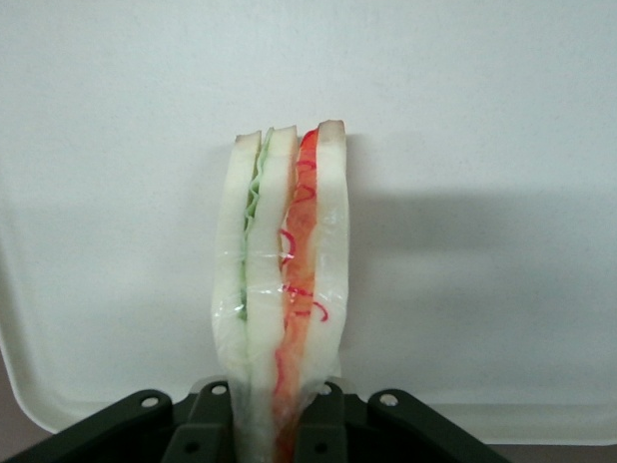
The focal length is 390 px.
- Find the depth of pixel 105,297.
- 22.9 cm.
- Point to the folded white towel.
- Not found.
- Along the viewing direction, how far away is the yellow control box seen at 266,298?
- No yellow control box in view.
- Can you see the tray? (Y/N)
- Y.
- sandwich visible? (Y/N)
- Y.
